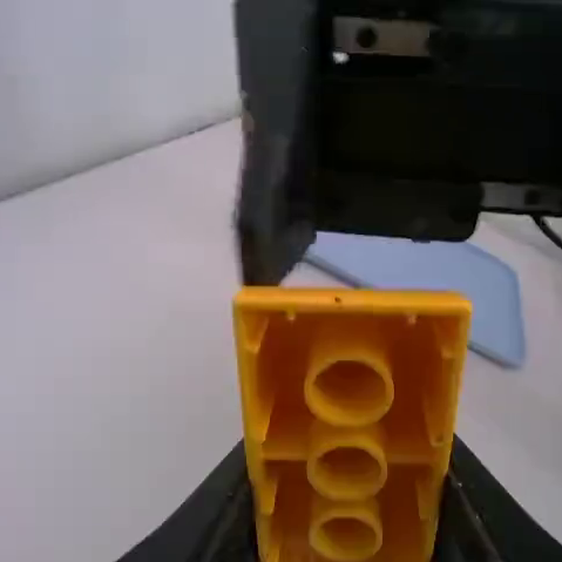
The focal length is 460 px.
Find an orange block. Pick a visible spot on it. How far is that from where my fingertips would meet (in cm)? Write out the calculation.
Where the fingertips would meet: at (347, 452), depth ~ 9.5 cm
Orange block: at (350, 372), depth ~ 7.2 cm
Ahead = object depth - fingertip depth = 7.2 - 9.5 = -2.3 cm
Right of the fingertips ~ 0.0 cm
Down from the fingertips ~ -2.1 cm
Distance = sqrt(ahead**2 + right**2 + down**2) = sqrt((-2.3)**2 + 0.0**2 + (-2.1)**2) = 3.1 cm
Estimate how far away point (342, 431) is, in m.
0.068
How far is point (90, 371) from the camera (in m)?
0.320
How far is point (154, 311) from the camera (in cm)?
38.5
